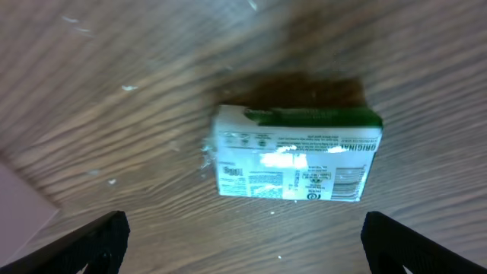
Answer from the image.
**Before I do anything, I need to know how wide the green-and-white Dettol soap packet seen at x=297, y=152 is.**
About 0.054 meters

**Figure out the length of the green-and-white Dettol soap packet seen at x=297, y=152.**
About 0.081 meters

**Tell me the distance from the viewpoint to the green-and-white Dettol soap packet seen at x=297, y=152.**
About 0.128 meters

